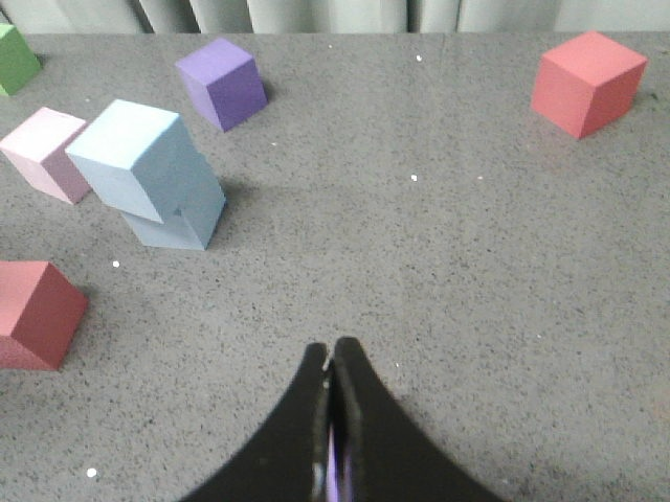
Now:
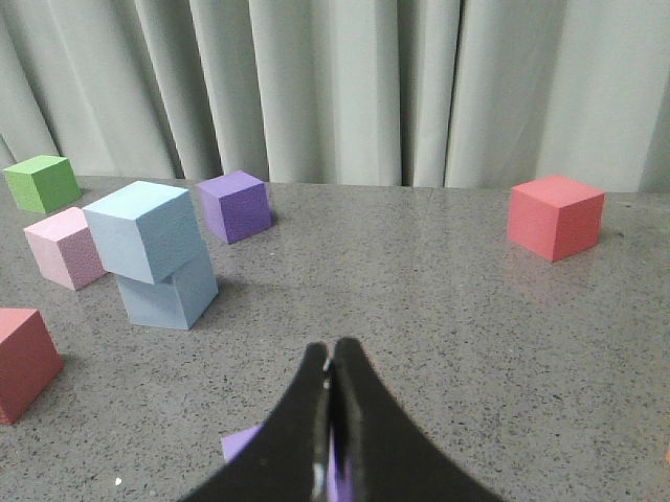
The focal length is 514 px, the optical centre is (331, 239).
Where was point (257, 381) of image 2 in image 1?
[285, 308]
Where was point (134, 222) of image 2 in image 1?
[129, 171]
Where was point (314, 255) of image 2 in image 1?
[320, 143]
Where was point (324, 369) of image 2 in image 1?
on the gripper
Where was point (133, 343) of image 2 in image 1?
[152, 269]
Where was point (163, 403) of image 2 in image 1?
[199, 337]
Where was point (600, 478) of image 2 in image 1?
[617, 396]
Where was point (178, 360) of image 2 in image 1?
[202, 287]
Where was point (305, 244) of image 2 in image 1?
[308, 128]
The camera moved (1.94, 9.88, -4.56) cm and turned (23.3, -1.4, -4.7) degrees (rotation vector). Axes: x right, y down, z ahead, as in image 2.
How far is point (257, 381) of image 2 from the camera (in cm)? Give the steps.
In image 1: (285, 308)
Lens distortion: small
Without the rotation = (285, 308) rotated by (-23.3, 1.4, 4.7) degrees = (276, 542)
Disparity in y = 542 - 381 = 161 px
Pixels from centre = 542 - 239 = 303 px
Depth = (focal length * move down - pixels from centre * move ahead) / disparity = (514 * 9.88 - 303 * (-4.56)) / 161 = (5078.32 - (-1381.68)) / 161 = 6460 / 161 = 40.1 cm
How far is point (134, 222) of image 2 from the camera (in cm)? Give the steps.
In image 1: (129, 171)
Lens distortion: small
Without the rotation = (129, 171) rotated by (-23.3, 1.4, 4.7) degrees = (137, 367)
Disparity in y = 367 - 222 = 145 px
Pixels from centre = 367 - 239 = 128 px
Depth = (focal length * move down - pixels from centre * move ahead) / disparity = (514 * 9.88 - 128 * (-4.56)) / 145 = (5078.32 - (-583.68)) / 145 = 5662 / 145 = 39.0 cm
